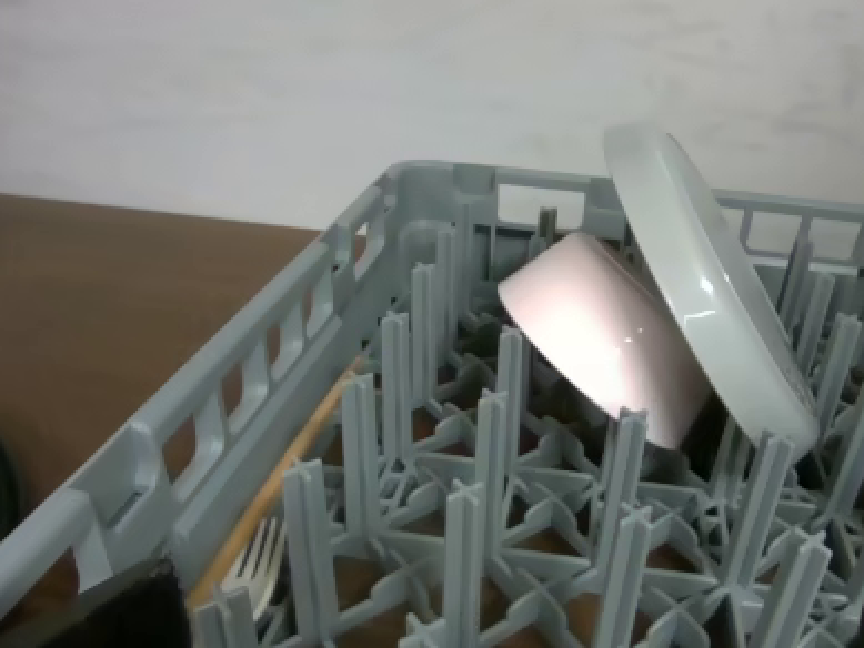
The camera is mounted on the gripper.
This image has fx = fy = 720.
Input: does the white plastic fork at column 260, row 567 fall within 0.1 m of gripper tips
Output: No.
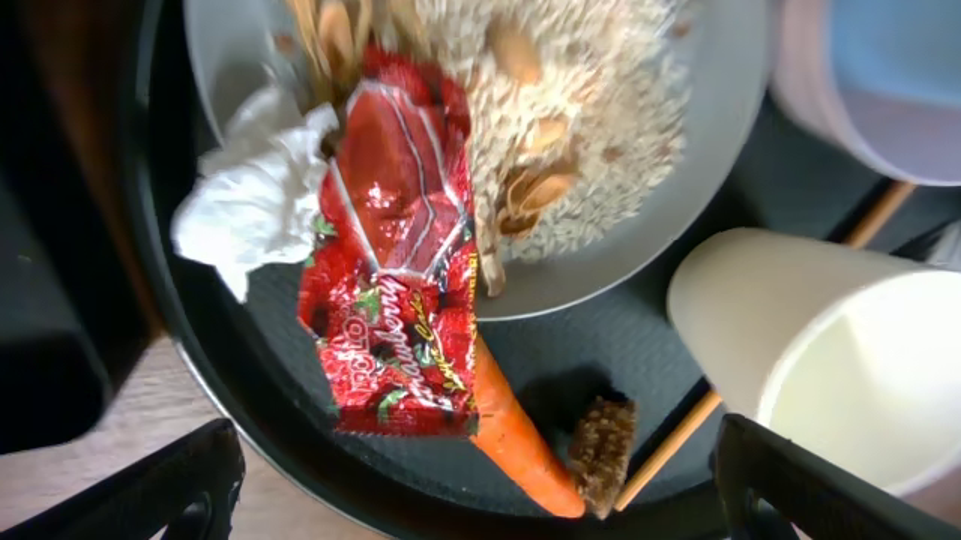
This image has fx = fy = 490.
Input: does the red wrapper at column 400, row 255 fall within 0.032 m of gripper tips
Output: No.
